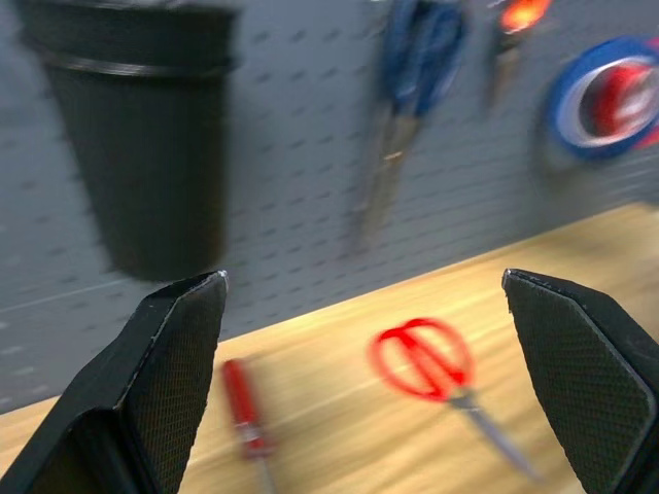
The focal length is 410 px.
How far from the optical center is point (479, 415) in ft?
1.11

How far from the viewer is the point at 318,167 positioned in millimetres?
321

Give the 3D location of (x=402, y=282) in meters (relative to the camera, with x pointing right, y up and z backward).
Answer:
(0.085, -0.037, -0.466)

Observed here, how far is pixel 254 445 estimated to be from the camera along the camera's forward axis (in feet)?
1.02

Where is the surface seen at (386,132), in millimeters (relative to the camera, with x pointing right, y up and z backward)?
(47, 95, -327)

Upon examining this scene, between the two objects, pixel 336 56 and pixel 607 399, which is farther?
pixel 336 56

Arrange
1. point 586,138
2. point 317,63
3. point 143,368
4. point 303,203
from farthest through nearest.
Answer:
point 586,138 > point 303,203 > point 317,63 > point 143,368

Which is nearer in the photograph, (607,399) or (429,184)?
(607,399)

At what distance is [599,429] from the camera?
0.07m

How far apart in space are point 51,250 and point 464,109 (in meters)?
0.34

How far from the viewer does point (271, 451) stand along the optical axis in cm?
30.9

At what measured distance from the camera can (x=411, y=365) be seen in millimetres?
377

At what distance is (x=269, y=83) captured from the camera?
0.27 meters

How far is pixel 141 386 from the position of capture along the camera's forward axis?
0.203 ft

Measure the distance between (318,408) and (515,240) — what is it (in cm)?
34.4

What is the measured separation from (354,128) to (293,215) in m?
0.09

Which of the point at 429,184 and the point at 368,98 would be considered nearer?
the point at 368,98

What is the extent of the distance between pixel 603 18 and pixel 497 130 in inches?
5.18

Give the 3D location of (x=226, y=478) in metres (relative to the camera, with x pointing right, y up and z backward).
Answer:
(-0.074, -0.165, -0.292)

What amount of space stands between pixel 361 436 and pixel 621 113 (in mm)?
412

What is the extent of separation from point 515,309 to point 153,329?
0.271 ft

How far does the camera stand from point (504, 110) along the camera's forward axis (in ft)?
1.24

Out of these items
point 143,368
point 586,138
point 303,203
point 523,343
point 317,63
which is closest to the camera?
point 143,368
